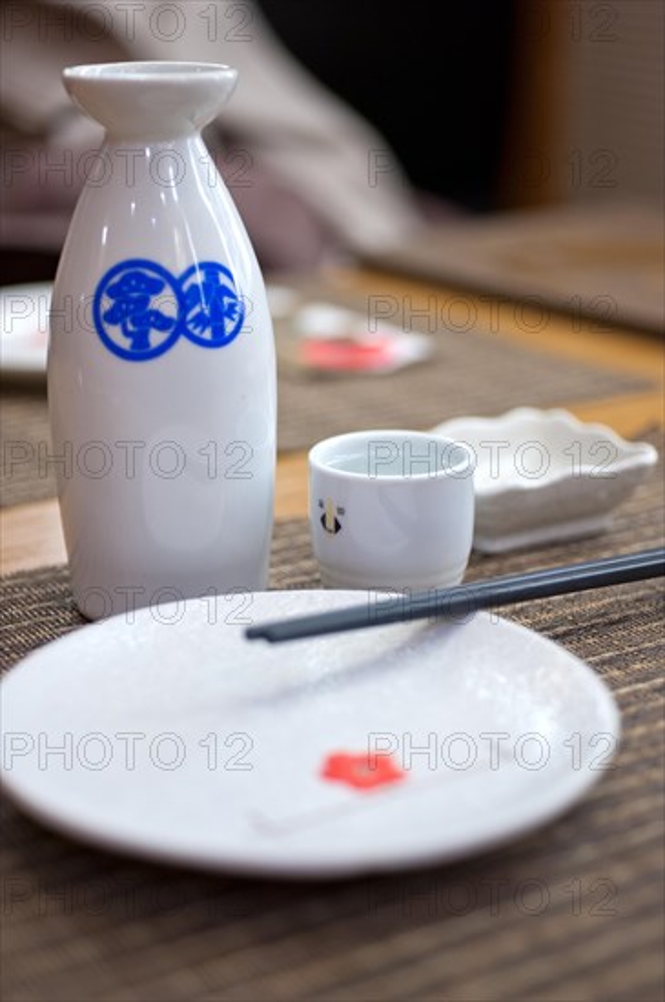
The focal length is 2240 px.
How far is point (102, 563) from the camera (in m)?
0.684
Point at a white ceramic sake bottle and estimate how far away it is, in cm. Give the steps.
Pixel: (163, 357)
Opposite edges: (152, 62), (168, 614)
Apparent span = sqrt((168 - 152)^2 + (614 - 62)^2) = 552 px
Physical span ≈ 16.5 cm
Distance from the camera = focal length * physical span / apparent span = 2240 * 16.5 / 552 = 67.0 cm
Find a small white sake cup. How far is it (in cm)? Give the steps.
Pixel: (390, 511)
Opposite edges: (310, 492), (472, 527)
Apparent span = sqrt((472 - 310)^2 + (527 - 492)^2) = 166 px
Physical span ≈ 5.1 cm
Distance from the camera = focal length * physical span / apparent span = 2240 * 5.1 / 166 = 68.8 cm
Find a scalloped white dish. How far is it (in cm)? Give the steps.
Pixel: (545, 476)
Opposite edges: (474, 476), (645, 474)
Apparent span = sqrt((645 - 474)^2 + (476 - 474)^2) = 171 px
Physical span ≈ 5.8 cm
Distance from the camera = focal length * physical span / apparent span = 2240 * 5.8 / 171 = 76.0 cm
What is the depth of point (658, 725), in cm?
61.8
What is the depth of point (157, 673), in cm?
62.0
